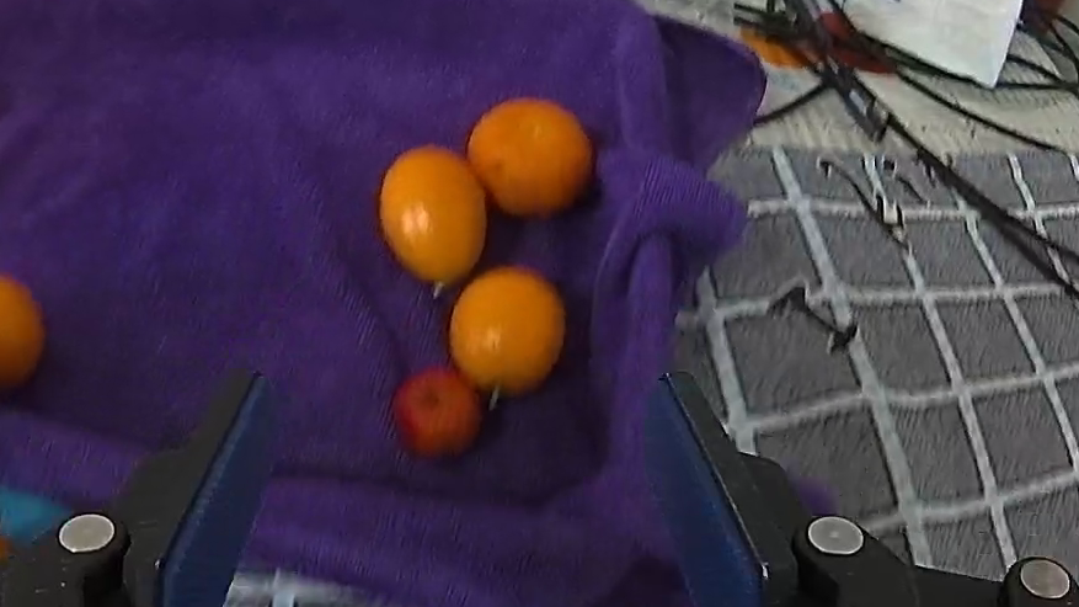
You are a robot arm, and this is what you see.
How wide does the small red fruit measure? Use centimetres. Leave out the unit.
2.3
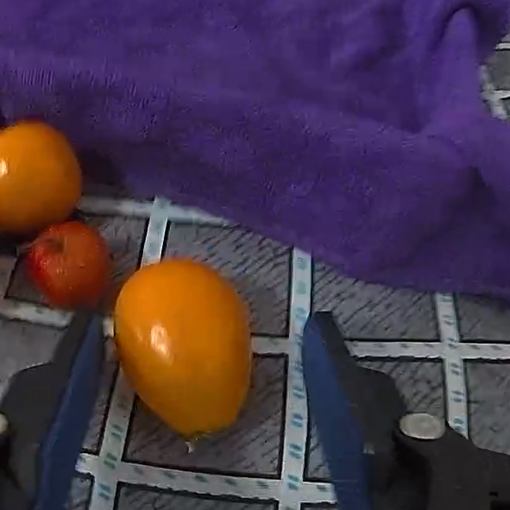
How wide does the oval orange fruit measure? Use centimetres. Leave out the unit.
3.1
